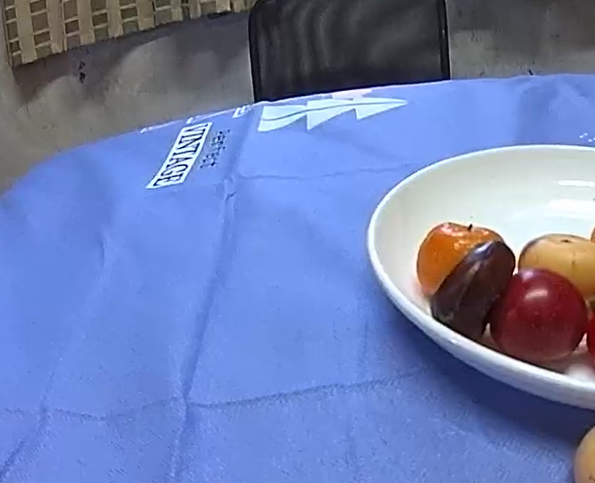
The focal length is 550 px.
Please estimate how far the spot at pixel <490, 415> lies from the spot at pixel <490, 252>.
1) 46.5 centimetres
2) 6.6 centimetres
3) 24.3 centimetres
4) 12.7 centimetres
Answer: 2)
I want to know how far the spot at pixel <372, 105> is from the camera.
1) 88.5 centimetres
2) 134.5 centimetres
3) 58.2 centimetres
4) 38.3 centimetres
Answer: 3)
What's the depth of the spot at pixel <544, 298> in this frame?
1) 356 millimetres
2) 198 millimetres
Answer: 2)
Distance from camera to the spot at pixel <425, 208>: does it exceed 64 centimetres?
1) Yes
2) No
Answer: 2)
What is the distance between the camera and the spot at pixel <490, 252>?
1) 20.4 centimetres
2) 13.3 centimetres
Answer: 1)
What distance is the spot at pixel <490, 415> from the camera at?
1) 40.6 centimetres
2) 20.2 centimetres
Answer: 2)
